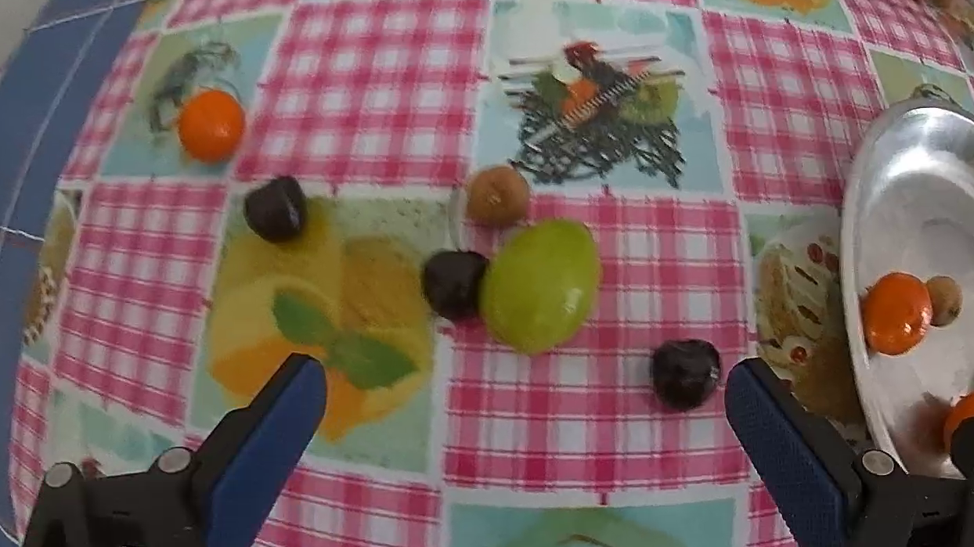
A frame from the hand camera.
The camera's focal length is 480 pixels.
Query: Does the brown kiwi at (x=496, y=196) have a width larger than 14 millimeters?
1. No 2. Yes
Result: 2
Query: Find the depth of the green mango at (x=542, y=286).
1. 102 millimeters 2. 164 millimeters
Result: 2
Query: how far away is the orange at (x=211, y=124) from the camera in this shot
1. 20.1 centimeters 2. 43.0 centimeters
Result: 1
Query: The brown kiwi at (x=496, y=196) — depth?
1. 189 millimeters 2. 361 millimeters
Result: 1
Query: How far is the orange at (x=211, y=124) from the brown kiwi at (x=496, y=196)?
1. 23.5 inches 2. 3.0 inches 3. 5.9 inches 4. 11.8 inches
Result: 3
